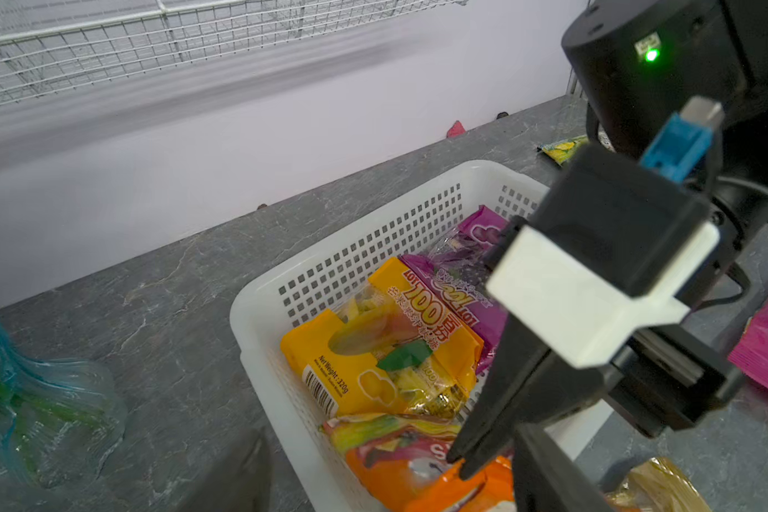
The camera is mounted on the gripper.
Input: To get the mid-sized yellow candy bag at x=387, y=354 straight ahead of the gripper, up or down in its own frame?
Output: down
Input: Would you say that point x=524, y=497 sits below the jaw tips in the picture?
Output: yep
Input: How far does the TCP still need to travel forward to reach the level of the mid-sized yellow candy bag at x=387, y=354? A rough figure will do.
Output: about 19 centimeters
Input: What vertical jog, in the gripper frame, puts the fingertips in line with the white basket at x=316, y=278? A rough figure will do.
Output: down: 12 centimeters
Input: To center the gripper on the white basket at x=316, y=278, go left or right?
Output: left
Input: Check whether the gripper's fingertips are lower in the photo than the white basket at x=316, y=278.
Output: yep
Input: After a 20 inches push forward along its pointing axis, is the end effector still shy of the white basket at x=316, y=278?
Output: nope
